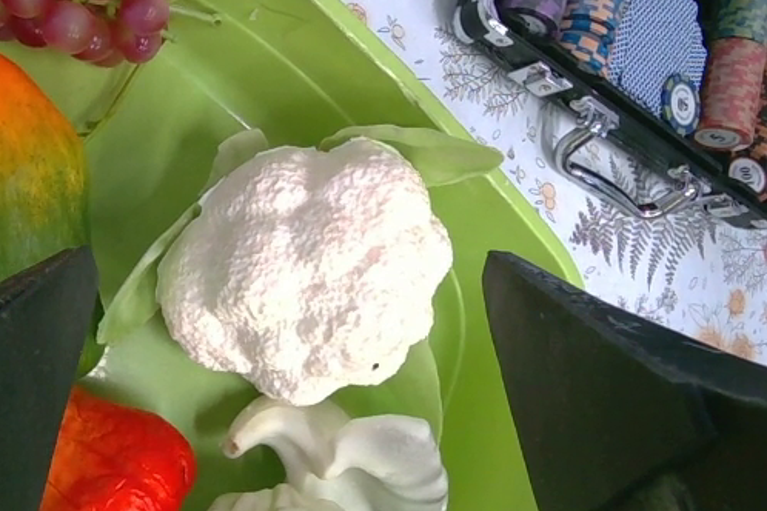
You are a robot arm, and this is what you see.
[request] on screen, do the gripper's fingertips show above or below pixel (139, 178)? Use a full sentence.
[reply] The gripper's fingertips appear below pixel (139, 178) in the shot.
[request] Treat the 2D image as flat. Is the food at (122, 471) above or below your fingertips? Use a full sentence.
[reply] In the 2D image, the food at (122, 471) is below the fingertips.
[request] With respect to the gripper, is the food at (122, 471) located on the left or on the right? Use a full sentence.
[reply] Measured against the claw, the food at (122, 471) lies left.
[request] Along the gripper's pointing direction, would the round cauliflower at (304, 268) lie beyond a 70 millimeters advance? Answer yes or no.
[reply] No
